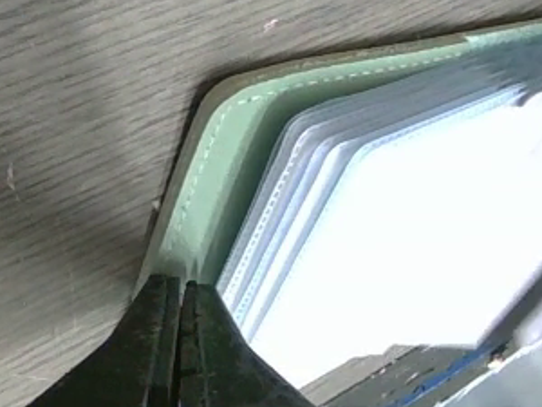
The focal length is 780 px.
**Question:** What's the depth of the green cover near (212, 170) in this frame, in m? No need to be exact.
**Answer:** I'd estimate 0.13 m.

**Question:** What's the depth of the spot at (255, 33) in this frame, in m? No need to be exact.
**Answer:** I'd estimate 0.11 m.

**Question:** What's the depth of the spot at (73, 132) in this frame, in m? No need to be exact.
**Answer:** I'd estimate 0.11 m.

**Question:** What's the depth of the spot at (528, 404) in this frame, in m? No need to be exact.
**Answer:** I'd estimate 0.54 m.

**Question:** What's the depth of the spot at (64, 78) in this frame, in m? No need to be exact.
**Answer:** I'd estimate 0.10 m.

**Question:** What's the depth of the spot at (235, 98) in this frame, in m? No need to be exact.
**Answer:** I'd estimate 0.12 m.

